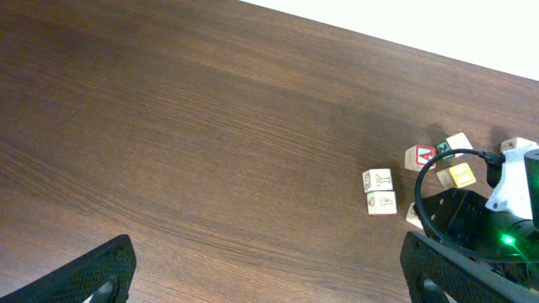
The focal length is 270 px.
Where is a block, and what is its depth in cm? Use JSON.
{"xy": [376, 180], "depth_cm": 38.4}
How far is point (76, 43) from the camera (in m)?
0.461
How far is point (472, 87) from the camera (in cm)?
46.6
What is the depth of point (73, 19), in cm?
47.4
